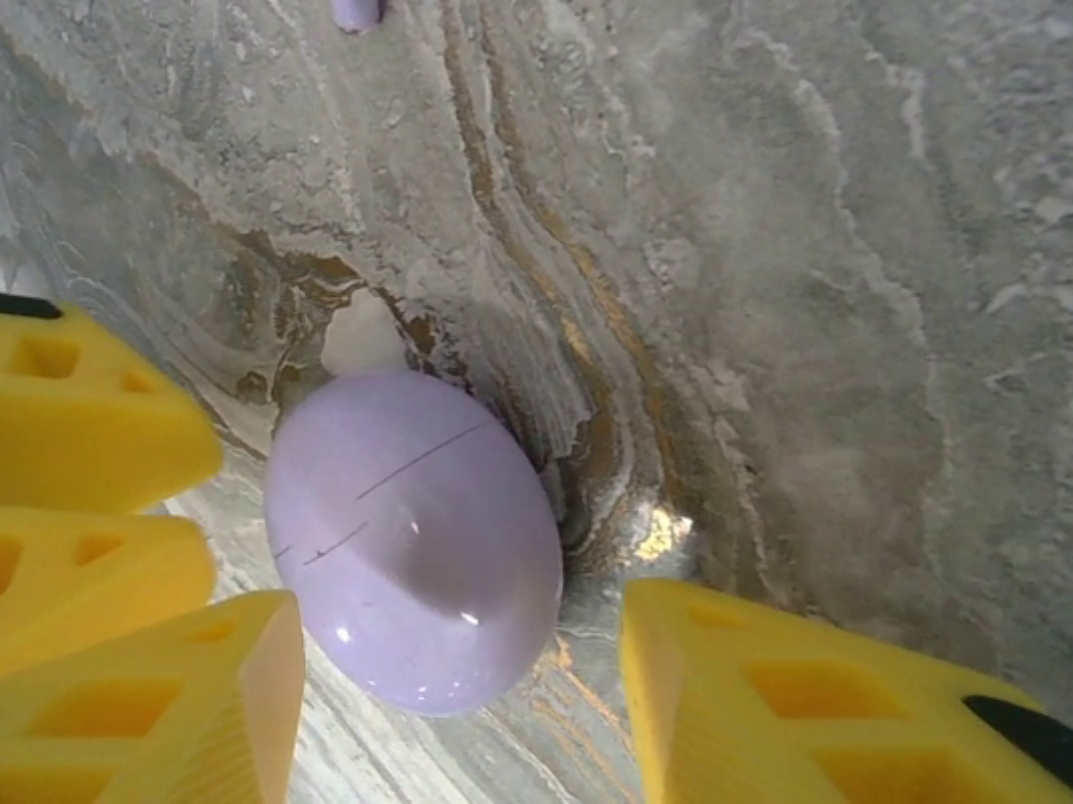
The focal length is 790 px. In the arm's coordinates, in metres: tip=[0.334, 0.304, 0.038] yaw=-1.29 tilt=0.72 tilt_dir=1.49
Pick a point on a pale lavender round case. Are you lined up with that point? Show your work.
Pale lavender round case: at (414, 541)
Going straight down, the gripper lands at: (469, 612)
Error right in the image ≈ -0.007 m
Error up in the image ≈ 0.007 m
Image right, in the arm's axes = (cos(yaw), sin(yaw)) = (cos(-1.29), sin(-1.29)) = (0.277, -0.961)
Image up, in the arm's axes = (-sin(yaw), cos(yaw)) = (0.961, 0.277)
Move = error right · image right + error up · image up = -0.007 · (0.277, -0.961) + 0.007 · (0.961, 0.277) = (0.005, 0.009) m
Target = tip + move = (0.334, 0.304) + (0.005, 0.009) = (0.339, 0.313) m
Length of the move = √(0.005² + 0.009²) = 0.010 m
Lined up (within 0.02 m)? 0.010 < 0.02, so yes
